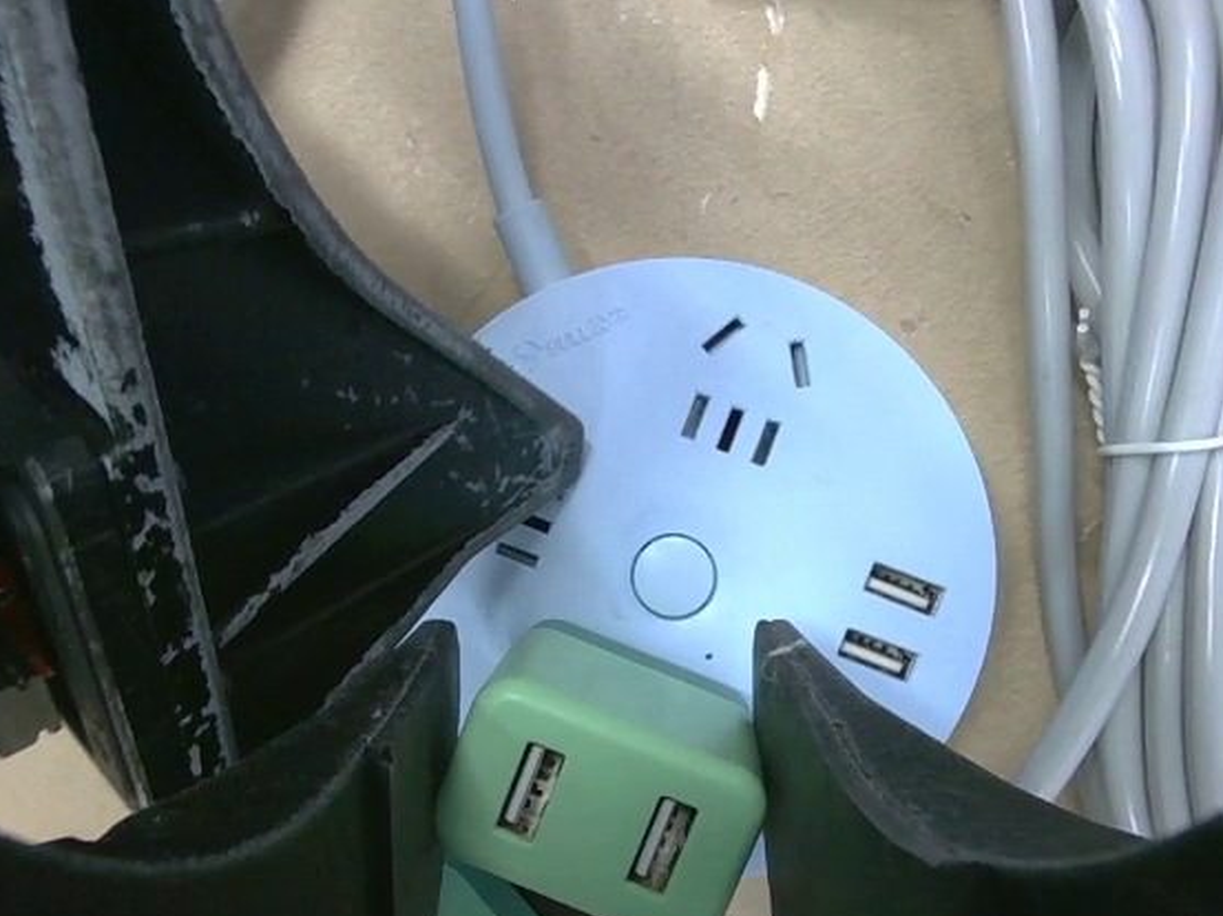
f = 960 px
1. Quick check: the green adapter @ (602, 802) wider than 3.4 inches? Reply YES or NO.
NO
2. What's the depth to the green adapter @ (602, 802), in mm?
about 120 millimetres
